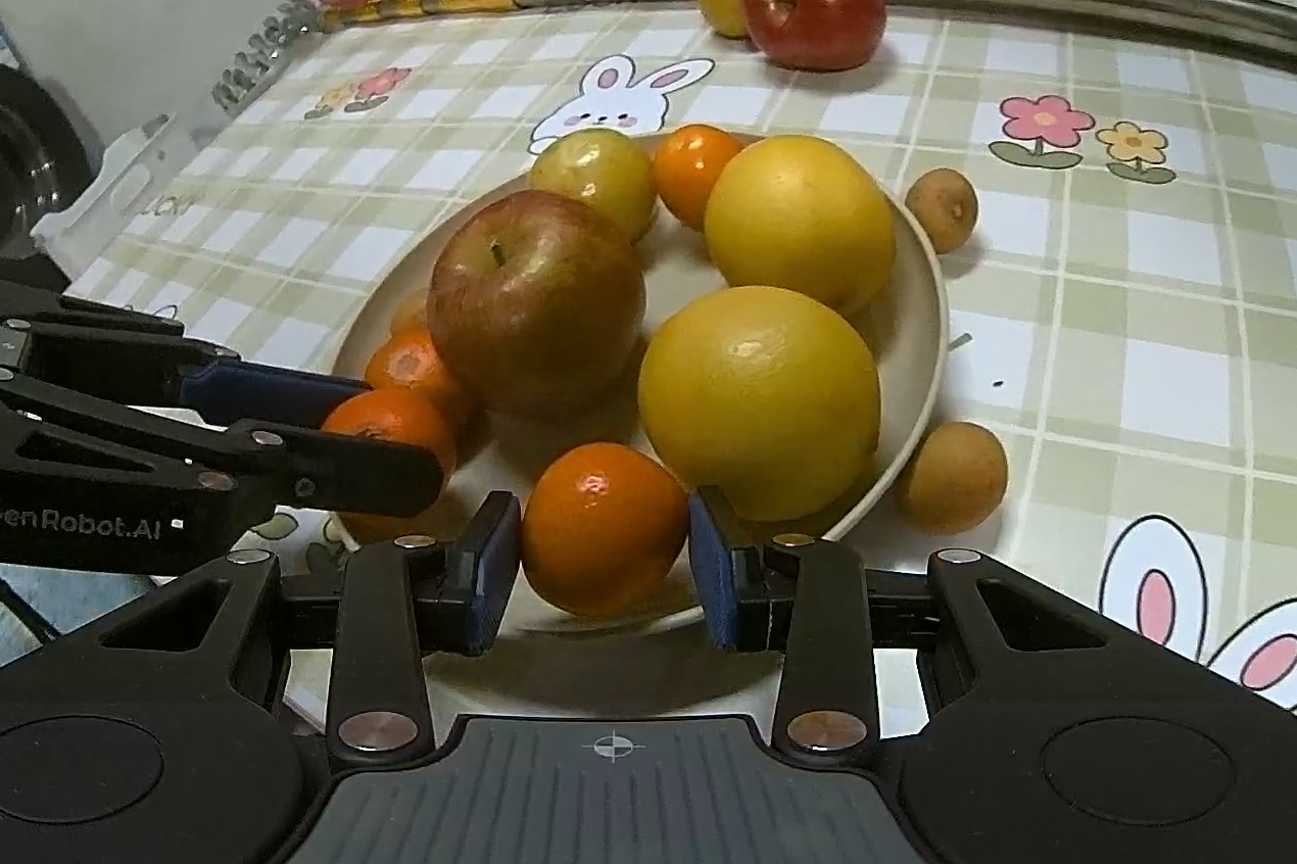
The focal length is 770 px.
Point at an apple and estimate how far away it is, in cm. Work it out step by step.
Pixel: (534, 308)
Edge pixels: (499, 411), (570, 199)
Size in the image = sqrt((570 - 499)^2 + (411 - 199)^2) = 224 px
True size: about 6.5 cm
Distance from the camera = focal length * true size / size in the image = 770 * 6.5 / 224 = 22.3 cm
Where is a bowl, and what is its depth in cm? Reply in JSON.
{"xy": [903, 322], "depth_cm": 22.3}
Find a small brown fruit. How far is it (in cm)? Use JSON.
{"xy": [943, 202], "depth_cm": 23.7}
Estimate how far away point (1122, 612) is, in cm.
15.4
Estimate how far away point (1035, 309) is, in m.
0.225
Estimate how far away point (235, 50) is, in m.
1.389
